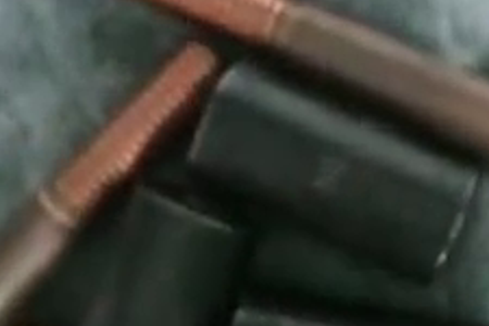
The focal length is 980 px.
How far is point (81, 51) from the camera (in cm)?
11.7
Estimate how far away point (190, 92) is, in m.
0.117
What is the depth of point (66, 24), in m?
0.116
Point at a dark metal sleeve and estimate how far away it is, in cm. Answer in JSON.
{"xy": [387, 196], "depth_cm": 11.0}
